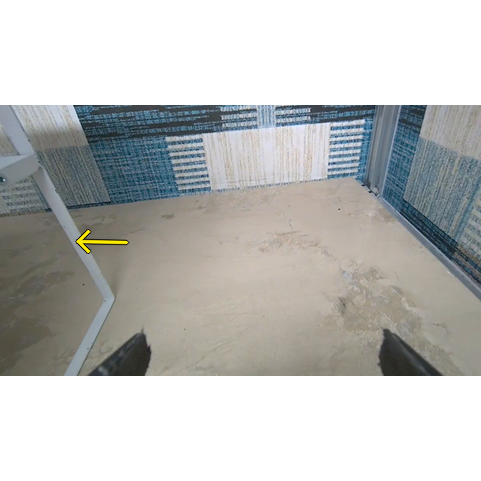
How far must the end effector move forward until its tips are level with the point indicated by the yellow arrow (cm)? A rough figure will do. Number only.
13
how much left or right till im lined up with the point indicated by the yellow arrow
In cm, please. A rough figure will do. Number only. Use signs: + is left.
18
